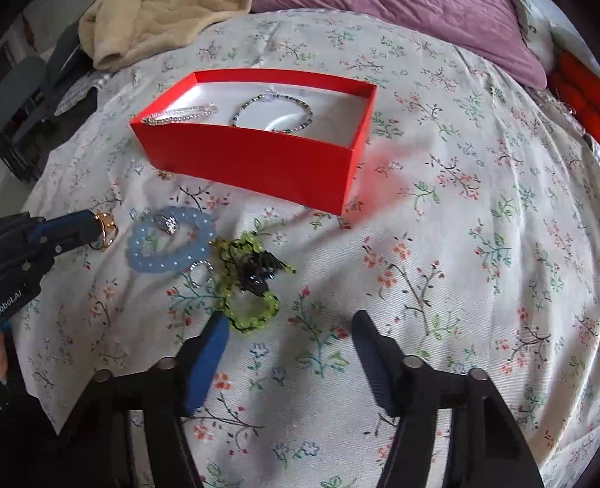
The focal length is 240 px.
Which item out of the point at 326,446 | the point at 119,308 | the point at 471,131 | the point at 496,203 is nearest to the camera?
the point at 326,446

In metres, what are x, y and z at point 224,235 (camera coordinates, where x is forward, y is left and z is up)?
(0.157, 0.051, 0.006)

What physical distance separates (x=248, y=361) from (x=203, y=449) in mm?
64

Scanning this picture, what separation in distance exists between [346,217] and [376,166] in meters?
0.058

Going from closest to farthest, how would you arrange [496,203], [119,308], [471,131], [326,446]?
1. [326,446]
2. [119,308]
3. [496,203]
4. [471,131]

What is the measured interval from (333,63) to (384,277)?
29.5 centimetres

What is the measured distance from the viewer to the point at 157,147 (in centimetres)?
16.3

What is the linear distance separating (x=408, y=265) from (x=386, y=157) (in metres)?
0.095

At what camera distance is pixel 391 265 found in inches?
5.38

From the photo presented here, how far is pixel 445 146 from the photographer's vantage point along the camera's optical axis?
18.7cm

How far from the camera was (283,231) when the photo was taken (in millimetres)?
155

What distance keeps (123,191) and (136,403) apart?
196 millimetres

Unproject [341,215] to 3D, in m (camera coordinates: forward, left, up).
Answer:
(0.158, -0.027, 0.019)

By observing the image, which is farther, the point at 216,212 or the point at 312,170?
the point at 216,212

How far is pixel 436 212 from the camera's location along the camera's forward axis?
0.495 feet

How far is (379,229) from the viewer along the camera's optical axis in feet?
0.481

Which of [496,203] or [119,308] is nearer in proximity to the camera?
[119,308]

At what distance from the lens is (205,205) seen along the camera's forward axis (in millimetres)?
169

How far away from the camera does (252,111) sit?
167 mm

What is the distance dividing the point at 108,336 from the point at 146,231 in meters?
0.087

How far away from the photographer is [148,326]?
12.7 cm

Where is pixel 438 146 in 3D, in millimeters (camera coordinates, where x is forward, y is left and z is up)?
(186, -130, 92)

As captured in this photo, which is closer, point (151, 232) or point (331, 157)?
point (331, 157)
